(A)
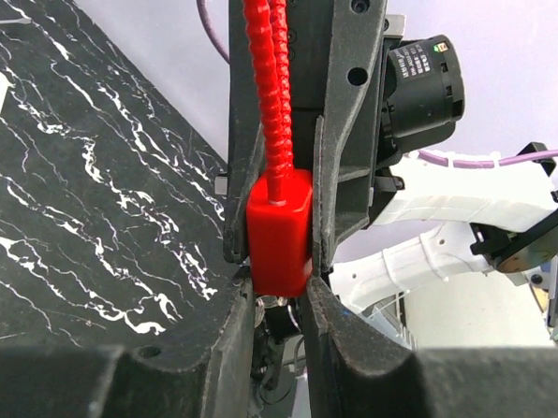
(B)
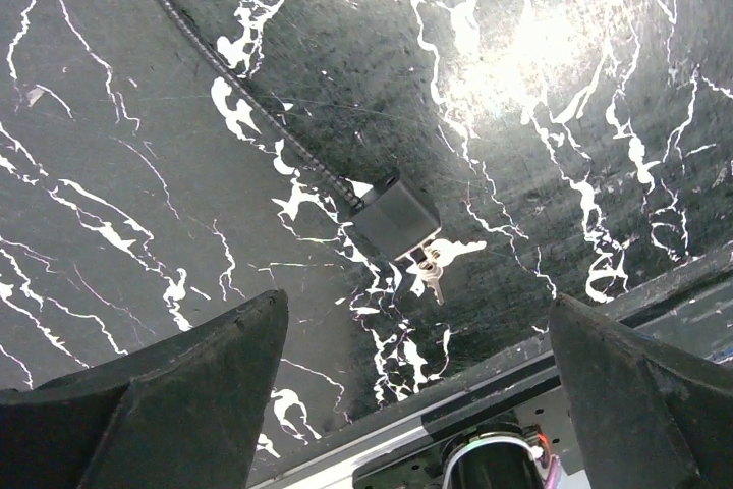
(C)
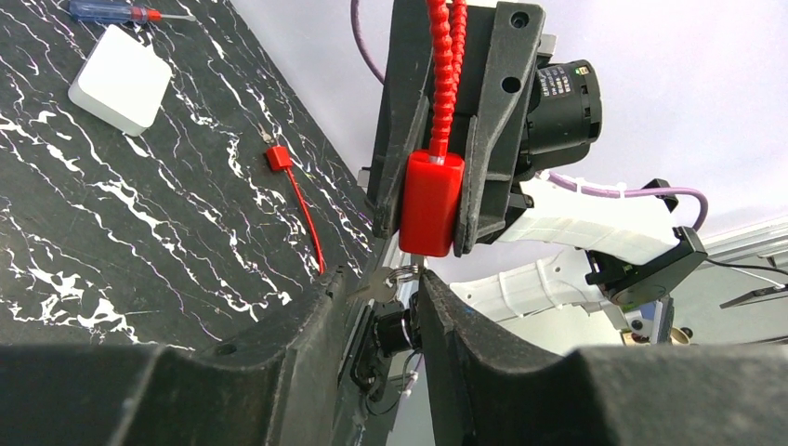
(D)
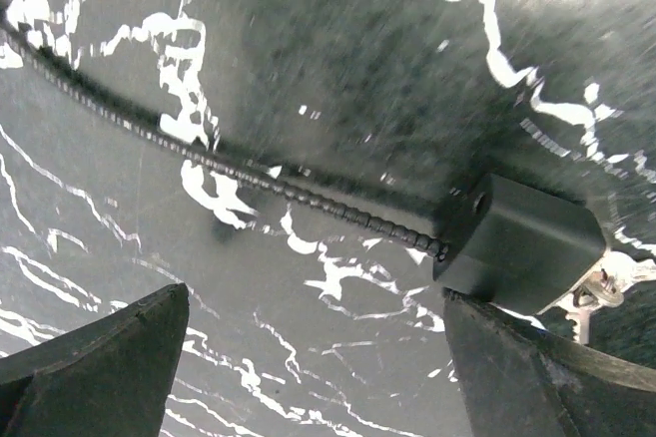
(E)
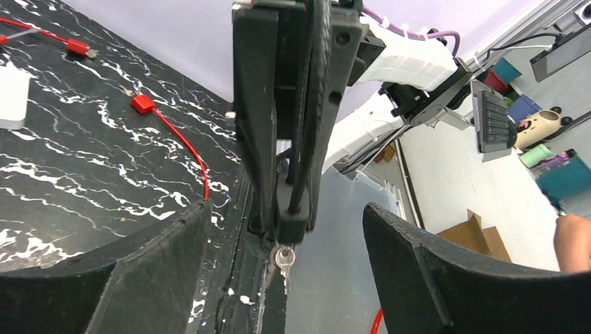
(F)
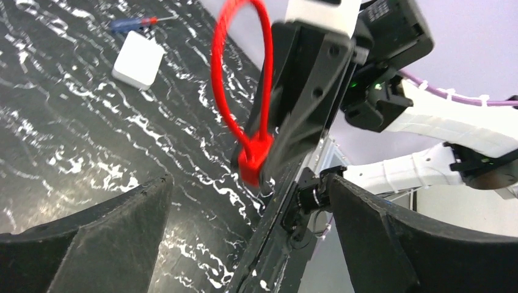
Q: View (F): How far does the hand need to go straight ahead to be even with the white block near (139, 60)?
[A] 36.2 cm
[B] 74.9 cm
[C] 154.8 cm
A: A
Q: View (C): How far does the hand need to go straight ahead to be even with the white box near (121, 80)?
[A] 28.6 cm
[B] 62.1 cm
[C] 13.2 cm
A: A
